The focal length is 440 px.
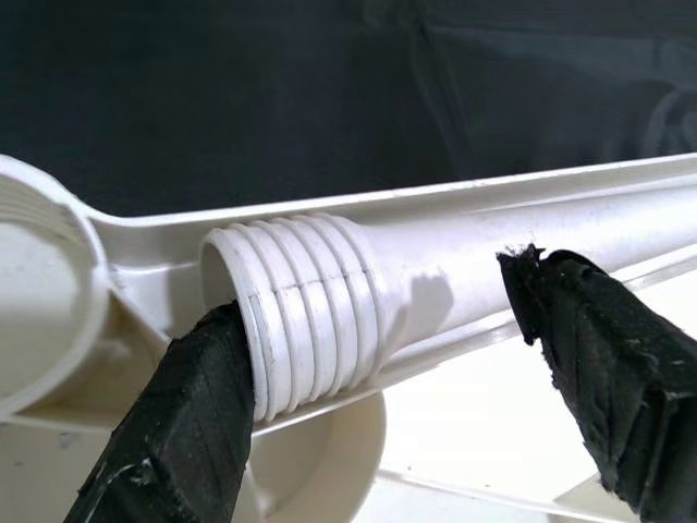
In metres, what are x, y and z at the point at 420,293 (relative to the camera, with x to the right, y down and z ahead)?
(0.017, 0.009, 0.106)

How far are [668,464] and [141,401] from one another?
0.075 meters

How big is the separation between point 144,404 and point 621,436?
72mm

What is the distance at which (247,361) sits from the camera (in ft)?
0.280

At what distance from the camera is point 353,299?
90 mm

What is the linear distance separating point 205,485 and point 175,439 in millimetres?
12

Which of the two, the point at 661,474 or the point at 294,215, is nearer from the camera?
the point at 661,474

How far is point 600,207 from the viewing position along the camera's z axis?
17.3 cm

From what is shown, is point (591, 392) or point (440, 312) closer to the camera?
point (591, 392)

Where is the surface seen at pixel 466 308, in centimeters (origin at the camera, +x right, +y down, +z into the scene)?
(3.2, 1.4, 12.0)

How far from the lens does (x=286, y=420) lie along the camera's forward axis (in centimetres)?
9.6

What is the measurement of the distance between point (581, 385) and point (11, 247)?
122mm

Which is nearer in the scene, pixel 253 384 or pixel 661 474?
pixel 661 474

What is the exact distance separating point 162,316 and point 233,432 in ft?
0.115

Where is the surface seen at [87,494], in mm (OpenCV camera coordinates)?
(-34, 31, 57)

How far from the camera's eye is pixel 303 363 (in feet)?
0.279

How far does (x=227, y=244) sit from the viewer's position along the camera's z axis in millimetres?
90

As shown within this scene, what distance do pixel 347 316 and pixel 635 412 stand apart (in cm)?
5.0

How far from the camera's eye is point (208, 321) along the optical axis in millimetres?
82

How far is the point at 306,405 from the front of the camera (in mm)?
100

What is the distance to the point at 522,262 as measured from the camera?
0.103 m
